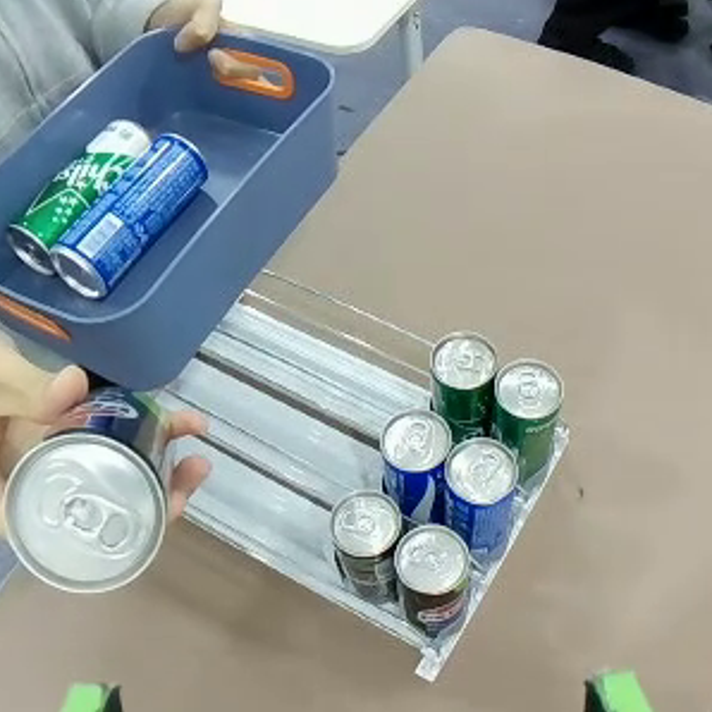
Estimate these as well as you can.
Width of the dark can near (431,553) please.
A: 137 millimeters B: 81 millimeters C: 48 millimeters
C

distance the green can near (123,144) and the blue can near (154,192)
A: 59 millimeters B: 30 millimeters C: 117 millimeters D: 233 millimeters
A

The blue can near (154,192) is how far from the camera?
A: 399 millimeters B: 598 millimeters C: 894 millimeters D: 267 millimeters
B

